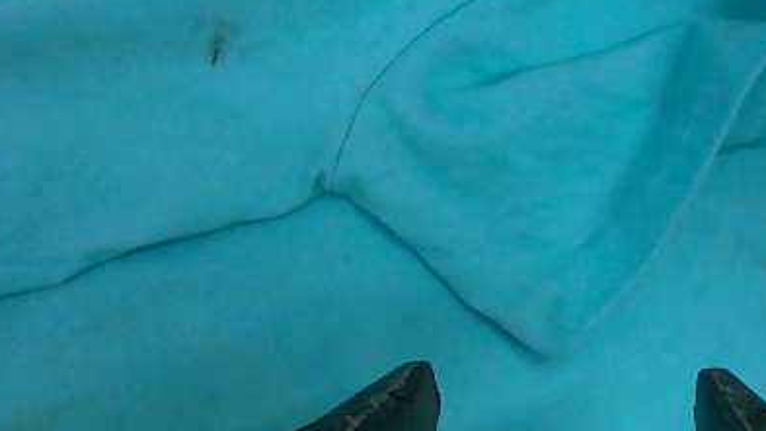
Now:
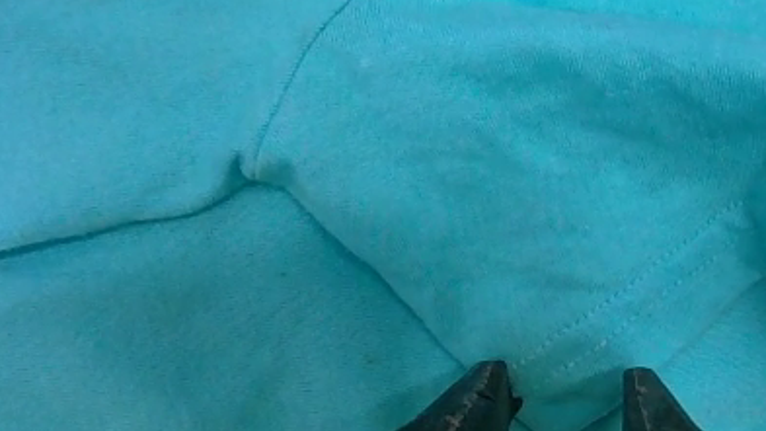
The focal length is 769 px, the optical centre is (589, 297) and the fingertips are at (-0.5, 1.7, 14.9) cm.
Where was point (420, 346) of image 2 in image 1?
[444, 304]
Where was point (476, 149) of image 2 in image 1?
[479, 159]
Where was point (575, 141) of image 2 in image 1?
[545, 153]
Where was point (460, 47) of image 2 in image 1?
[465, 92]
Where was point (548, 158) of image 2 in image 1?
[529, 161]
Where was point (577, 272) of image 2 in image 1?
[552, 236]
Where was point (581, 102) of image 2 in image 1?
[550, 122]
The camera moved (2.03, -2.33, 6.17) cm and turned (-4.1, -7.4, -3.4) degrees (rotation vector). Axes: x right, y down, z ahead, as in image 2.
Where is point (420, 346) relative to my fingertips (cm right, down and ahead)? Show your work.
Same point in image 1: (444, 304)
Lens distortion: small
With the camera's turn undone = (444, 304) rotated by (4.1, 7.4, 3.4) degrees = (546, 244)
Parallax in x = 546 - 420 = 126 px
Pixels from centre = 546 - 589 = -43 px
Depth = (focal length * move right - pixels from centre * move ahead) / parallax = (769 * 2.03 - (-43) * 6.17) / 126 = (1561.07 - (-265.31)) / 126 = 1826.38 / 126 = 14.5 cm
Right of the camera = (x - centre x) * depth / focal length = (420 - 589) * 14.5 / 769 = -3.2 cm
Down from the camera = (y - centre y) * depth / focal length = (346 - 297) * 14.5 / 769 = 0.9 cm
Offset = (right, down, depth) - fingertips = (-3.2, 0.9, 14.5) - (-0.5, 1.7, 14.9) = (-2.7, -0.8, -0.4) cm
Is that point where the fingertips would close? maybe
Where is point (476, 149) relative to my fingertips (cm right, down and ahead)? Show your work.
Same point in image 1: (479, 159)
Lens distortion: small
With the camera's turn undone = (479, 159) rotated by (4.1, 7.4, 3.4) degrees = (588, 99)
Parallax in x = 588 - 476 = 112 px
Pixels from centre = 588 - 589 = -1 px
Depth = (focal length * move right - pixels from centre * move ahead) / parallax = (769 * 2.03 - (-1) * 6.17) / 112 = (1561.07 - (-6.17)) / 112 = 1567.24 / 112 = 14.0 cm
Right of the camera = (x - centre x) * depth / focal length = (476 - 589) * 14.0 / 769 = -2.1 cm
Down from the camera = (y - centre y) * depth / focal length = (149 - 297) * 14.0 / 769 = -2.7 cm
Offset = (right, down, depth) - fingertips = (-2.1, -2.7, 14.0) - (-0.5, 1.7, 14.9) = (-1.6, -4.4, -0.9) cm
Is that point where the fingertips would close? no
